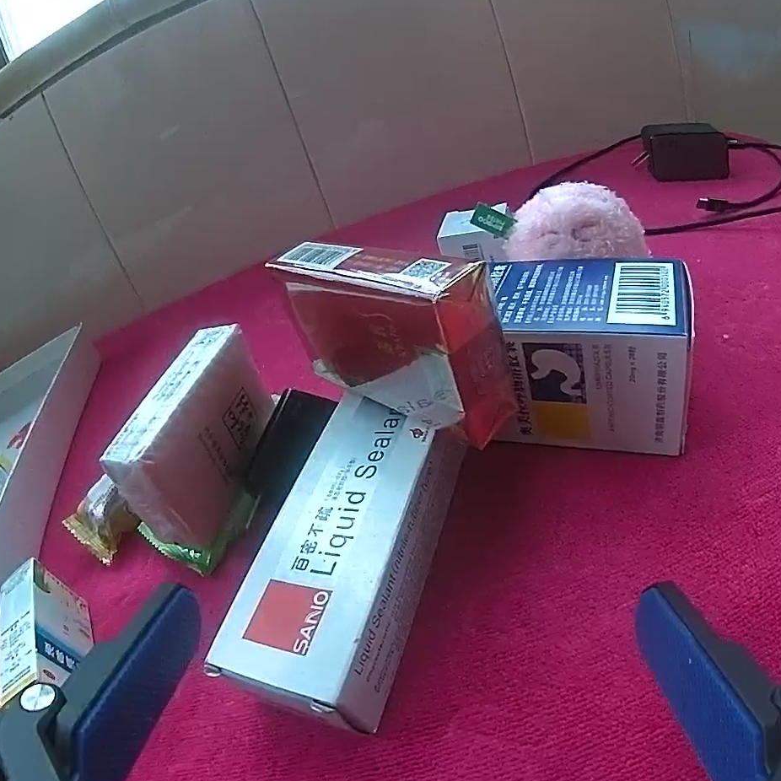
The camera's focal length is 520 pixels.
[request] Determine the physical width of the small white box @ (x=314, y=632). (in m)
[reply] 0.050
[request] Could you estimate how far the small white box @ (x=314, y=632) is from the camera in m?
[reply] 0.126
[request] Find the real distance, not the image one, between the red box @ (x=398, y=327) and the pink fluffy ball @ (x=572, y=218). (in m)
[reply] 0.090
